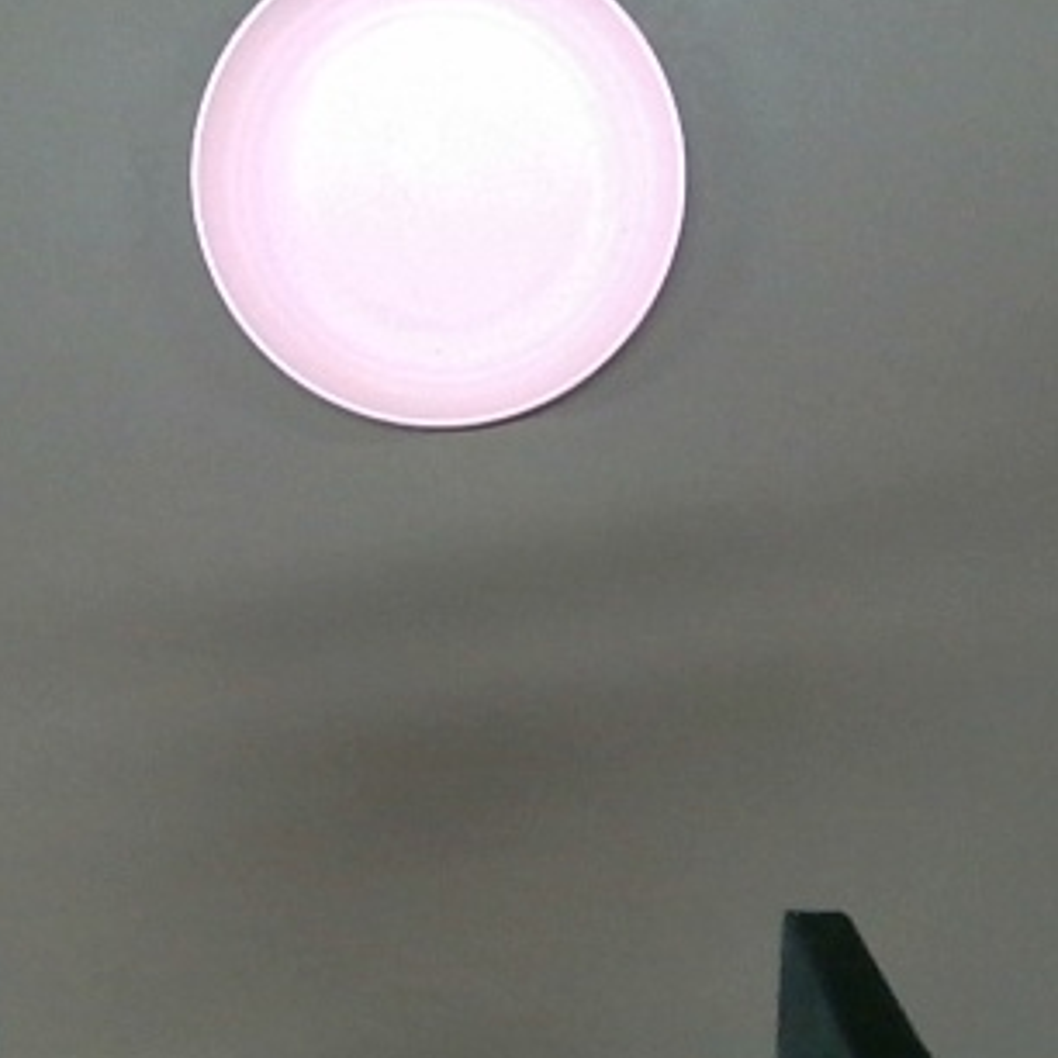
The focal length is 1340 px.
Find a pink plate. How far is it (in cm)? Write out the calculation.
Position in the image: (444, 178)
Opposite edges: (191, 176), (686, 176)
Apparent size = 686 - 191 = 495 px
True size ≈ 19.8 cm
Distance from the camera = focal length · true size / apparent size = 1340 · 19.8 / 495 = 53.6 cm
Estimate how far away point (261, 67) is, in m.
0.539
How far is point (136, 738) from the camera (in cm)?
58.9
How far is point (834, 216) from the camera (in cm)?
55.5
